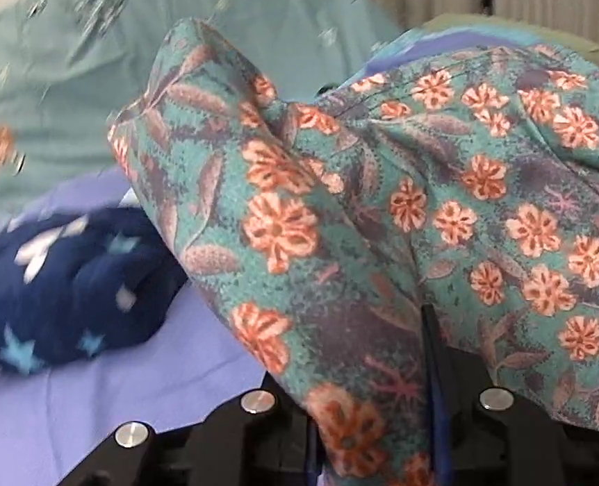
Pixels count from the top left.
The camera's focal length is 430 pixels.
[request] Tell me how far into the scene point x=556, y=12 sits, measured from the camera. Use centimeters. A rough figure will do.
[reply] 87 cm
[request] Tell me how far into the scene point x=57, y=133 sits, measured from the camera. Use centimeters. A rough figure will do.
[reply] 84 cm
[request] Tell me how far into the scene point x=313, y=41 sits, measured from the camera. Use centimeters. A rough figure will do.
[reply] 104 cm
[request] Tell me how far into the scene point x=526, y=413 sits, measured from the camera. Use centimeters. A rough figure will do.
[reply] 6 cm
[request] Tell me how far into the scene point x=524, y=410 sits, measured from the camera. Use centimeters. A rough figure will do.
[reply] 6 cm
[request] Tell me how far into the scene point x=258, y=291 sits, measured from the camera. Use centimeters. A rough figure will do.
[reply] 8 cm
